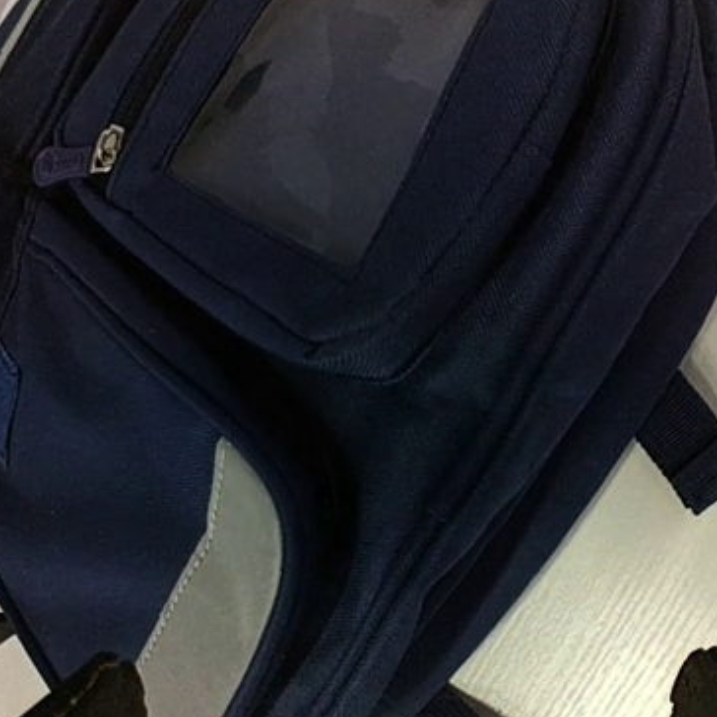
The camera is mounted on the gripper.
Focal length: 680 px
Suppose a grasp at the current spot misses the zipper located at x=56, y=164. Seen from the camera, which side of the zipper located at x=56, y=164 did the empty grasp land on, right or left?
Right.
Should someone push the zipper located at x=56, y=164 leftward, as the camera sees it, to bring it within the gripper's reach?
No.
